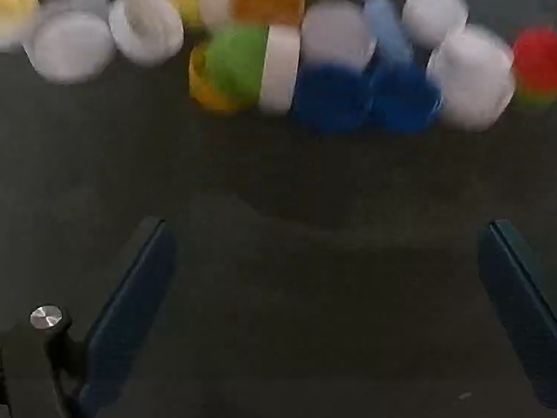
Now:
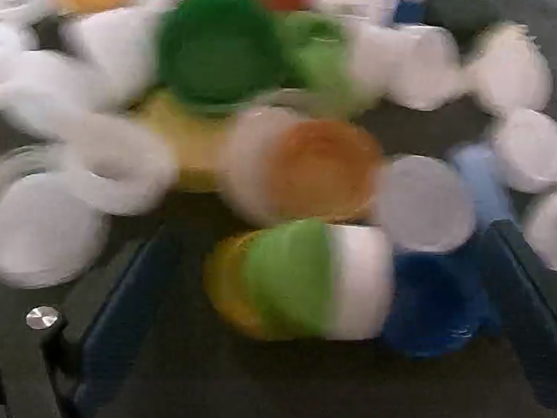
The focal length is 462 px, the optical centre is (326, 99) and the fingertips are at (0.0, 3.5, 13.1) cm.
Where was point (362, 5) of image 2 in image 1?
out of view
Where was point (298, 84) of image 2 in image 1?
out of view
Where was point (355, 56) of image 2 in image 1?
out of view
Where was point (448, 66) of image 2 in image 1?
out of view
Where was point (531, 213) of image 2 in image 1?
[430, 59]
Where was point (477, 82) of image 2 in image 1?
out of view
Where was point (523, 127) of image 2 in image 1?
out of view
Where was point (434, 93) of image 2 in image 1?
out of view
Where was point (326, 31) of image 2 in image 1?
out of view
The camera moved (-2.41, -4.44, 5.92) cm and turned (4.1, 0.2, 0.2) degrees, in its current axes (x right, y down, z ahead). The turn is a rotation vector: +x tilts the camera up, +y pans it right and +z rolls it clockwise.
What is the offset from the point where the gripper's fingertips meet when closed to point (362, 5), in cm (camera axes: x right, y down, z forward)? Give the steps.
In image 1: out of view, so can't triangulate
Depth by eye: about 16.5 cm
Right of the camera = (x - centre x) * depth / focal length = (362 - 326) * 16.5 / 462 = 1.3 cm
Down from the camera = (y - centre y) * depth / focal length = (5 - 99) * 16.5 / 462 = -3.4 cm
From the fingertips = (right, down, depth) - fingertips = (1.3, -3.4, 16.5) - (0.0, 3.5, 13.1) = (1.3, -6.9, 3.4) cm
Is that point where the fingertips would close? no
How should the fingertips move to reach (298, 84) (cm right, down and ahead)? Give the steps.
In image 1: out of view, so can't triangulate
Depth by eye: about 14.1 cm
Right of the camera = (x - centre x) * depth / focal length = (298 - 326) * 14.1 / 462 = -0.9 cm
Down from the camera = (y - centre y) * depth / focal length = (84 - 99) * 14.1 / 462 = -0.5 cm
From the fingertips = (right, down, depth) - fingertips = (-0.9, -0.5, 14.1) - (0.0, 3.5, 13.1) = (-0.9, -4.0, 1.0) cm
Is that point where the fingertips would close? no
